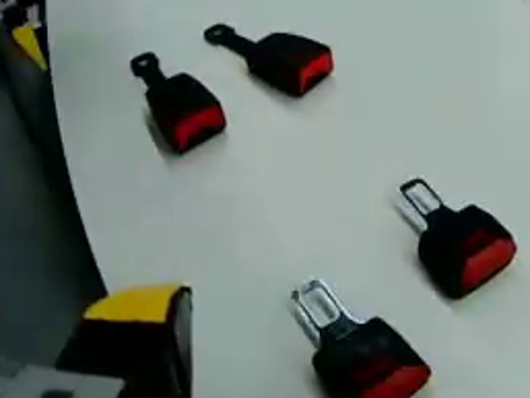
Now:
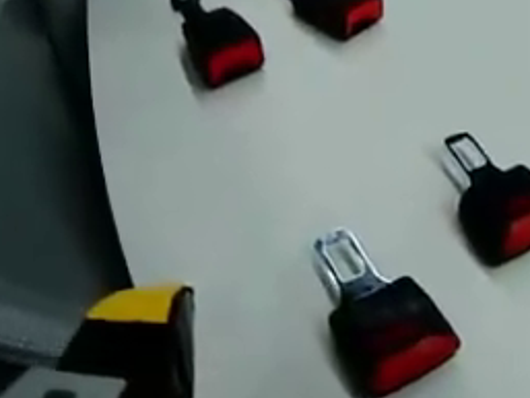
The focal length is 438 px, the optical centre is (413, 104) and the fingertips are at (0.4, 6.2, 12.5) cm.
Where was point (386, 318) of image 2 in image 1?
[363, 355]
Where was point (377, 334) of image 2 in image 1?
[356, 369]
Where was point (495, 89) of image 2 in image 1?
[446, 127]
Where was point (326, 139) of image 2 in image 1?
[291, 194]
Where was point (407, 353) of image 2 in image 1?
[385, 384]
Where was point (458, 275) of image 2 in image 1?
[424, 311]
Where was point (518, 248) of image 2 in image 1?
[475, 282]
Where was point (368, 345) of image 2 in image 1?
[349, 379]
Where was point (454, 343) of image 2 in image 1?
[426, 372]
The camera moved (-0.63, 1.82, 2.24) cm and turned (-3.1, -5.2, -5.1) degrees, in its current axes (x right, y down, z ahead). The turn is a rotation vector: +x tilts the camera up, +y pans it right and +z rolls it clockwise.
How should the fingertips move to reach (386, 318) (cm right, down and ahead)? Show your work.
Match in image 1: (363, 355)
Lens distortion: too large to triangulate
Depth by eye ~ 18.3 cm
Right of the camera ~ -1.3 cm
Down from the camera ~ 9.8 cm
From the fingertips = (right, down, depth) - fingertips = (-1.3, 9.8, 18.3) - (0.4, 6.2, 12.5) = (-1.7, 3.6, 5.8) cm
If I closed now, would that point be between the fingertips? no
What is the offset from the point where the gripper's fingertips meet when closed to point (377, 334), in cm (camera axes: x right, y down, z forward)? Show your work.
Match in image 1: (356, 369)
Lens distortion: too large to triangulate
Depth by eye ~ 17.7 cm
Right of the camera ~ -1.6 cm
Down from the camera ~ 10.4 cm
From the fingertips = (right, down, depth) - fingertips = (-1.6, 10.4, 17.7) - (0.4, 6.2, 12.5) = (-2.0, 4.2, 5.2) cm
If I closed now, would that point be between the fingertips? no
